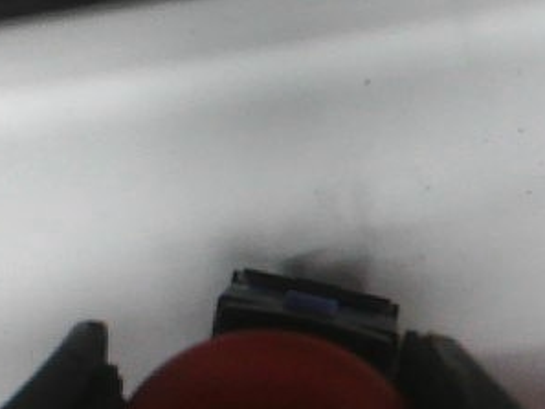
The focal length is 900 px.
**Question:** Estimate the distance from the camera to the spot at pixel (195, 309). Use inches.
**Answer:** 7

**Question:** Give the depth of the spot at pixel (505, 149) relative to the camera. Use inches.
**Answer:** 7

**Question:** What depth would a depth sensor at the camera report for the spot at pixel (411, 107) (inches)?
**Answer:** 7

**Question:** Would you say the spot at pixel (233, 162) lies more than 20 inches from where the camera is? Yes or no?
**Answer:** No

**Question:** Quick one: depth of the spot at pixel (98, 142) (inches)?
**Answer:** 7

**Question:** Please give distance of the spot at pixel (411, 107) from the spot at pixel (195, 309). Use inches.
**Answer:** 2

**Question:** Quick one: depth of the spot at pixel (175, 186) (inches)?
**Answer:** 7

**Question:** What distance is the spot at pixel (465, 257) from the camera at (inches)?
**Answer:** 7

